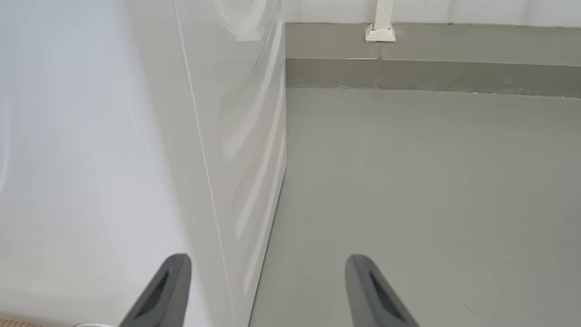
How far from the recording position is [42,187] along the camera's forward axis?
0.775 feet

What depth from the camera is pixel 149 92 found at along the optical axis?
19.2 cm

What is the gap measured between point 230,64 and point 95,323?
269mm

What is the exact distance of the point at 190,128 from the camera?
24.2 centimetres

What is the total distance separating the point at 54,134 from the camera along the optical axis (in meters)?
0.210

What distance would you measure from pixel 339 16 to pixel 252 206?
35.06 inches

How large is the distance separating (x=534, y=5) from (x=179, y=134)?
48.24 inches

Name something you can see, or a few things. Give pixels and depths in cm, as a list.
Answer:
- washing machine [104,116]: 19.9 cm

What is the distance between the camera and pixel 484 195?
2.356 ft

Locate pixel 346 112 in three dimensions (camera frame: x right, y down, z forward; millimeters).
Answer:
(125, -114, 951)

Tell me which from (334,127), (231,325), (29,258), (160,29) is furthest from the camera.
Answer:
(334,127)

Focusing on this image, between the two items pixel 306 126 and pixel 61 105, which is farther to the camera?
pixel 306 126

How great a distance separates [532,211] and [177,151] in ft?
2.173

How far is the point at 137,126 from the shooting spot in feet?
0.659

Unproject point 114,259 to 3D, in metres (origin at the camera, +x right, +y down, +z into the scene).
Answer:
(-0.132, 0.071, 0.274)

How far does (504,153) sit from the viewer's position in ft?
2.687

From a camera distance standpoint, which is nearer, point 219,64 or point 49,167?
point 49,167

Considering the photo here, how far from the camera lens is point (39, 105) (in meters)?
0.199
